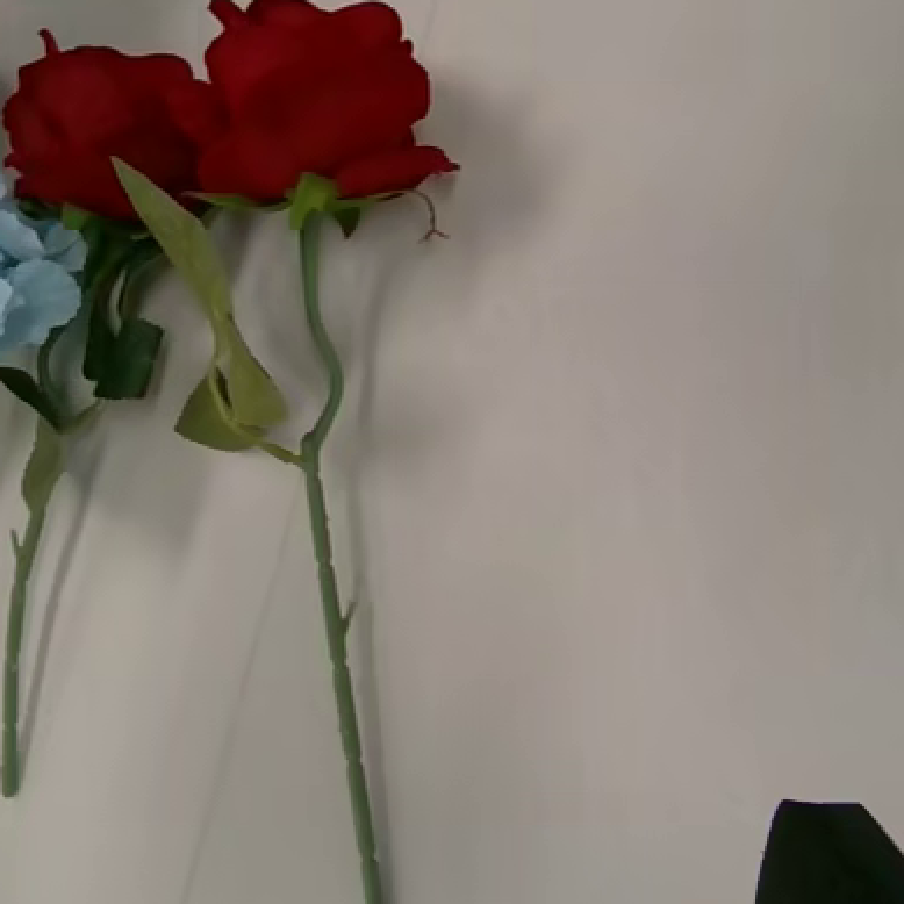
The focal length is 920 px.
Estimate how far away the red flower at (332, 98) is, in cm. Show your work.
Real size ≈ 6.4 cm
Endpoints: (217, 98), (428, 98)
Size in the image = 428 − 217 = 211 px
Depth = focal length × real size / size in the image = 920 × 6.4 / 211 = 27.9 cm
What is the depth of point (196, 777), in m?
0.343
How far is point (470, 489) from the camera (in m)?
0.299
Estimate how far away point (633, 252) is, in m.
0.280
